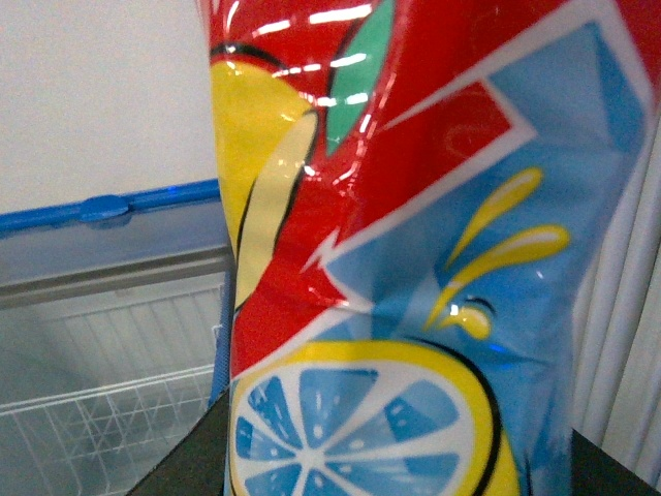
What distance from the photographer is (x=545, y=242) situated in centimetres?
6.4

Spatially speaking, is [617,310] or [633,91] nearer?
[633,91]

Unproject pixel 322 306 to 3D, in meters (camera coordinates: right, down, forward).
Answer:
(-0.001, 0.008, 0.061)

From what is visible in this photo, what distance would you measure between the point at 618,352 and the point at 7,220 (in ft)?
3.015

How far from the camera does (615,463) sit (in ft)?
0.206

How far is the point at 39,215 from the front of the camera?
712 millimetres

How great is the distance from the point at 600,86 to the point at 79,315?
87.6cm

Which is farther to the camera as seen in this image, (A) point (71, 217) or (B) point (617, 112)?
(A) point (71, 217)

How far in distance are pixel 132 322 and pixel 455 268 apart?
0.829 meters

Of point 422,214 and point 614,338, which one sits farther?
point 614,338

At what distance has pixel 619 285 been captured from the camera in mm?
399

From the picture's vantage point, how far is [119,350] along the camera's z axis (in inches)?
31.49

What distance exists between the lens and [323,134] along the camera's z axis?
6.1 centimetres

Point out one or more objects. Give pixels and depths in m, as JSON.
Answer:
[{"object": "drink", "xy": [392, 259], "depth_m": 0.061}]

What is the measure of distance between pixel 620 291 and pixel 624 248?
0.046 meters

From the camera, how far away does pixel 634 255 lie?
378mm

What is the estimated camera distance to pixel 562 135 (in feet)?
0.202

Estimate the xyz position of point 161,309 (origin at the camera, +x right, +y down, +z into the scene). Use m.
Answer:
(-0.320, 0.107, 0.776)
